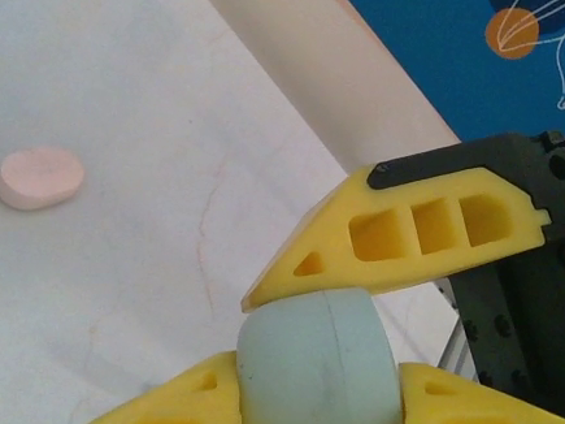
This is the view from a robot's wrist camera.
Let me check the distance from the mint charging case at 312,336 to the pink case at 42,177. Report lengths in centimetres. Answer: about 35.4 cm
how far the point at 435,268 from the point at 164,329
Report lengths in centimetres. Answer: about 33.5 cm
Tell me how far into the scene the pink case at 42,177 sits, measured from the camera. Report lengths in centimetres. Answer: about 38.5 cm
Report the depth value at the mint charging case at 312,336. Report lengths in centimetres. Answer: about 8.4 cm
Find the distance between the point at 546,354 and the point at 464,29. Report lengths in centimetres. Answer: about 57.7 cm
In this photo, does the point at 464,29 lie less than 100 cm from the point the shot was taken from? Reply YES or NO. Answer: YES
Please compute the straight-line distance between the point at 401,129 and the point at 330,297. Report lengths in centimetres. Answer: about 65.0 cm
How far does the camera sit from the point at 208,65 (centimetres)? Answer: about 62.4 cm
